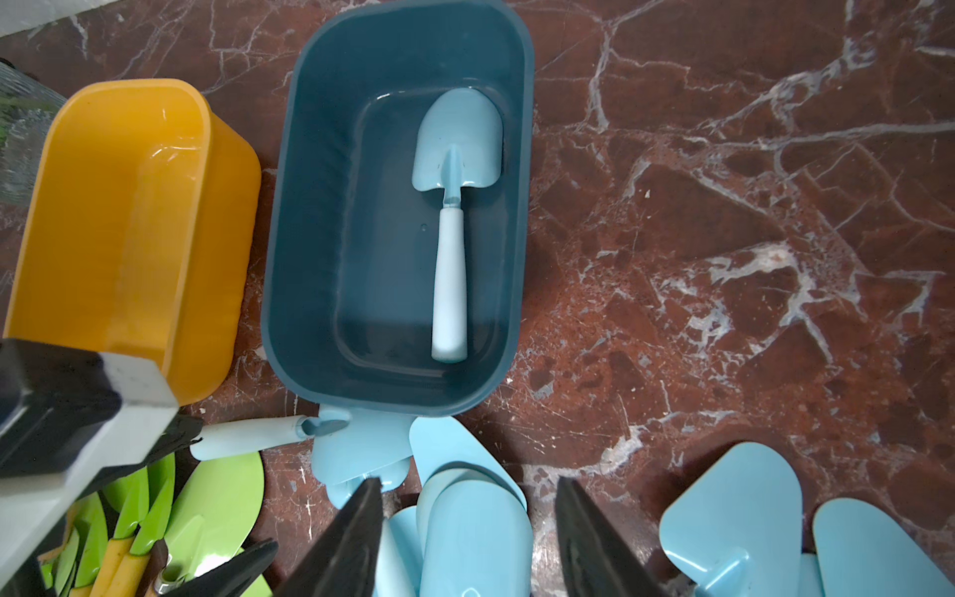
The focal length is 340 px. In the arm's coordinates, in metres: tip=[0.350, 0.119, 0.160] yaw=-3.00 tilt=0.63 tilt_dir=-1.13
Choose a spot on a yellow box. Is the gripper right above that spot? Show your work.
Yellow box: pixel (129, 206)
Going straight down, the gripper lands at: (514, 404)
Offset right in the image ≈ -0.370 m
Offset up in the image ≈ 0.162 m
Image right, in the arm's axes = (cos(yaw), sin(yaw)) = (cos(-3.00), sin(-3.00)) = (-0.990, -0.141)
Image up, in the arm's axes = (-sin(yaw), cos(yaw)) = (0.141, -0.990)
Move = offset right · image right + offset up · image up = -0.370 · (-0.990, -0.141) + 0.162 · (0.141, -0.990) = (0.389, -0.108) m
Target = tip + move = (0.350, 0.119) + (0.389, -0.108) = (0.739, 0.011) m
Distance to move = √(0.389² + (-0.108)²) = 0.404 m
Lined up (within 0.02 m)? 0.404 ≥ 0.02, so no
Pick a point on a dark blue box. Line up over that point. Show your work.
Dark blue box: pixel (289, 206)
Going straight down, the gripper lands at: (514, 404)
Offset right in the image ≈ -0.147 m
Offset up in the image ≈ 0.126 m
Image right, in the arm's axes = (cos(yaw), sin(yaw)) = (cos(-3.00), sin(-3.00)) = (-0.990, -0.141)
Image up, in the arm's axes = (-sin(yaw), cos(yaw)) = (0.141, -0.990)
Move = offset right · image right + offset up · image up = -0.147 · (-0.990, -0.141) + 0.126 · (0.141, -0.990) = (0.163, -0.104) m
Target = tip + move = (0.350, 0.119) + (0.163, -0.104) = (0.513, 0.015) m
Distance to move = √(0.163² + (-0.104)²) = 0.193 m
Lined up already (within 0.02 m)? 0.193 ≥ 0.02, so no
